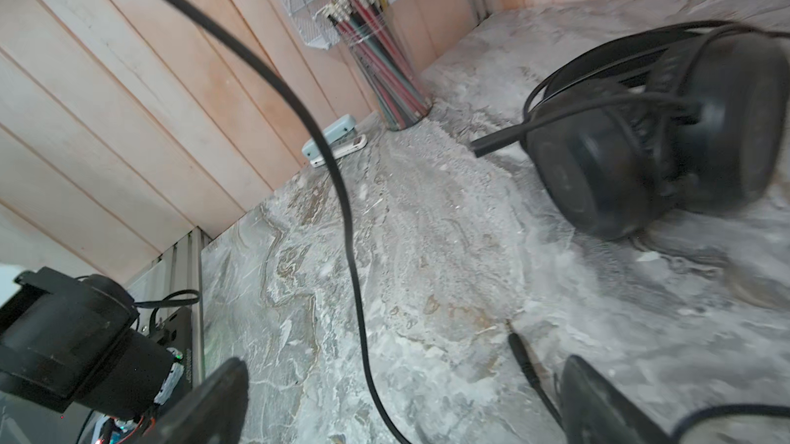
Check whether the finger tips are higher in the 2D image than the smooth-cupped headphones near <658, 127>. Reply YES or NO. NO
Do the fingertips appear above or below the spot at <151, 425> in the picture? above
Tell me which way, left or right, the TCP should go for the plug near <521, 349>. right
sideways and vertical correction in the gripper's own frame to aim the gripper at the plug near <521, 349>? 0.080 m to the right, 0.098 m down
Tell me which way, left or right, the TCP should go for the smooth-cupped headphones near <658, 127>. right
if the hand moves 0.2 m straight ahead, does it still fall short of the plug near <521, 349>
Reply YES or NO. NO
